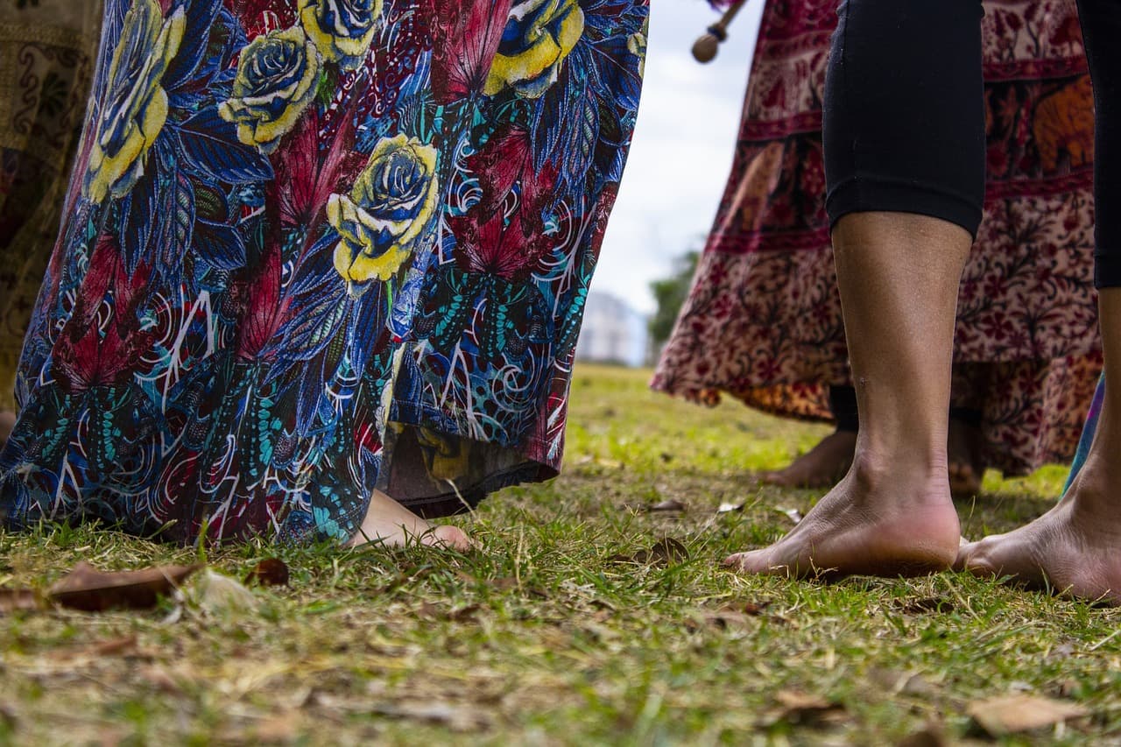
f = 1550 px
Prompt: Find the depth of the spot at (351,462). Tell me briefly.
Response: I'd say 1.24 m.

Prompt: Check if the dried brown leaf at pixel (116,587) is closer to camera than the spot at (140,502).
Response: Yes

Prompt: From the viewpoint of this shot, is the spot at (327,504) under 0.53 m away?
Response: No

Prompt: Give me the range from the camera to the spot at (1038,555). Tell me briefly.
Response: Depth: 1.29 m.

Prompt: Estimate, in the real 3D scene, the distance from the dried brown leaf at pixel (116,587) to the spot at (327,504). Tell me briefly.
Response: Looks like 0.25 m.

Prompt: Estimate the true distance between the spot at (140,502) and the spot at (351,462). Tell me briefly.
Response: Around 0.18 m.

